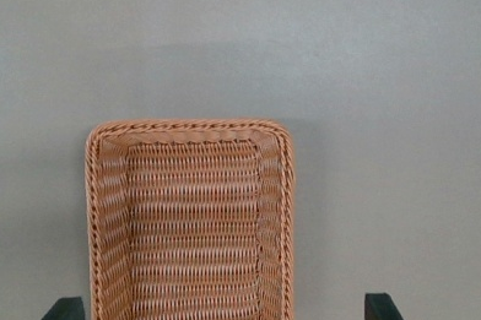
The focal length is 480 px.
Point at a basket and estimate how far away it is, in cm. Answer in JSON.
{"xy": [189, 196], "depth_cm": 62.3}
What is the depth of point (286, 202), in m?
0.571
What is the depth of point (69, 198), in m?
0.617
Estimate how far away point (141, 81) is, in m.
0.607
